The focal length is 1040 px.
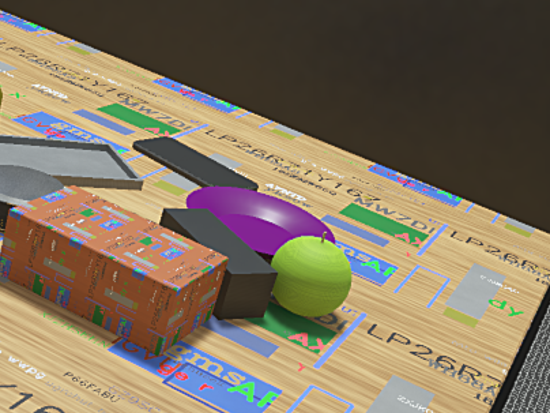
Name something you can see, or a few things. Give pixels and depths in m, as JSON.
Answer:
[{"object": "box", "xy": [112, 267], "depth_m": 0.794}, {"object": "tray", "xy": [68, 161], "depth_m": 1.100}, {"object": "plate", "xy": [259, 217], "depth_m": 1.109}]

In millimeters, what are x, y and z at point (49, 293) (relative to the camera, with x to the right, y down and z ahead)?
(-180, 70, 823)

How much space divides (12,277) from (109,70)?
0.681 m

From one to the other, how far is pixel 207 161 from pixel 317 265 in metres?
0.349

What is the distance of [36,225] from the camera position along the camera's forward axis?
32.00 inches

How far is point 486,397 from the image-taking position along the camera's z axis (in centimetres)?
89.6

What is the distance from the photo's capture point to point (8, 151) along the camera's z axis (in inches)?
42.37

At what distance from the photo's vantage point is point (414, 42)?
136.7 centimetres

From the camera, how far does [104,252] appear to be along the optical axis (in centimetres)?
79.7

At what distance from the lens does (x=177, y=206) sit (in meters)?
1.083

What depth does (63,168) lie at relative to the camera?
3.539 feet

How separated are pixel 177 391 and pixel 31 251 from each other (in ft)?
0.555

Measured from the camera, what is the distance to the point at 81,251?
0.802 meters

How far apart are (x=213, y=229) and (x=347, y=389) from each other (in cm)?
19.7

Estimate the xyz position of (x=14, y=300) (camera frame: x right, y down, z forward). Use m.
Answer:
(-0.205, 0.074, 0.809)
